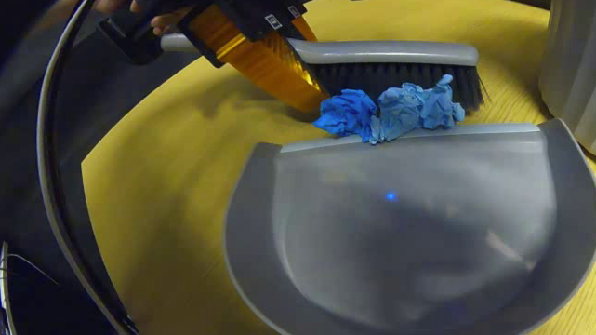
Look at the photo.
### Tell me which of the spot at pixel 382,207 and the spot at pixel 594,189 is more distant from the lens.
The spot at pixel 382,207

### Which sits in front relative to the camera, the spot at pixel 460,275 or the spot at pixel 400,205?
The spot at pixel 460,275

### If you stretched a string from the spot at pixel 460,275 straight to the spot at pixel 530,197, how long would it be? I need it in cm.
Around 6.7 cm

